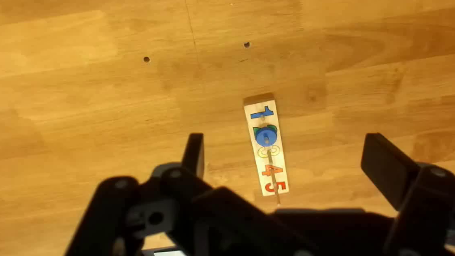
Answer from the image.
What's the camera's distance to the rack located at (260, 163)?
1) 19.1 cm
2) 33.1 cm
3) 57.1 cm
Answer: 3) 57.1 cm
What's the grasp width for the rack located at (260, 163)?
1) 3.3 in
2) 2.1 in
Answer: 2) 2.1 in
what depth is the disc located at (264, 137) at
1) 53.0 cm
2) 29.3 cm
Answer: 1) 53.0 cm
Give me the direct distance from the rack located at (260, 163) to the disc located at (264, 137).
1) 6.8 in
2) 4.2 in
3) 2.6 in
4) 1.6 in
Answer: 3) 2.6 in
